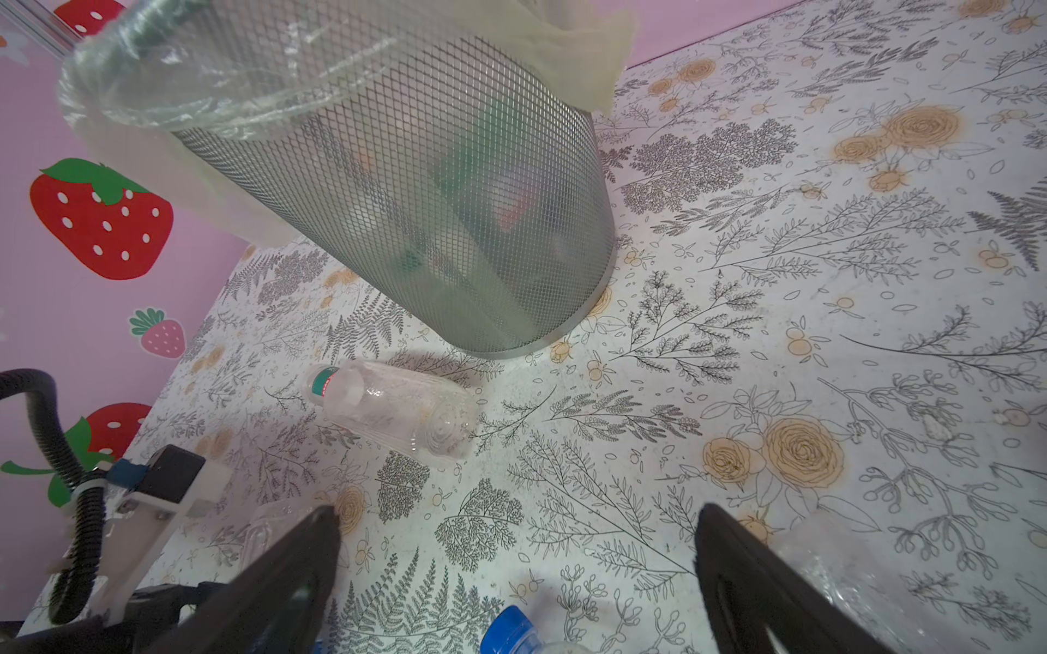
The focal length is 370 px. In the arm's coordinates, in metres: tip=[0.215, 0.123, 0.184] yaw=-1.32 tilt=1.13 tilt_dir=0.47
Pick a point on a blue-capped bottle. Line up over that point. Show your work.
Blue-capped bottle: pixel (507, 630)
Where the gripper would land: (636, 573)
Gap right in the picture ≈ -0.069 m
Gap up in the picture ≈ -0.027 m
Picture right, in the arm's axes = (cos(yaw), sin(yaw)) = (cos(-1.32), sin(-1.32)) = (0.248, -0.969)
Picture up, in the arm's axes = (-sin(yaw), cos(yaw)) = (0.969, 0.248)
Move = gap right × picture right + gap up × picture up = -0.069 × (0.248, -0.969) + (-0.027) × (0.969, 0.248) = (-0.043, 0.060) m
Goal = tip + move = (0.215, 0.123) + (-0.043, 0.060) = (0.172, 0.183) m
Distance to move = √((-0.043)² + 0.060²) = 0.074 m
Lined up before the move (within 0.02 m)? 0.074 ≥ 0.02, so no
